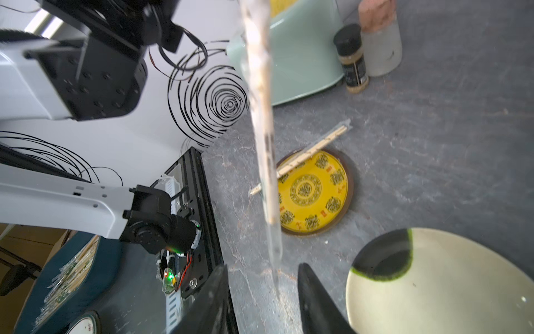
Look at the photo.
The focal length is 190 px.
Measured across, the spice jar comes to 3.9 centimeters.
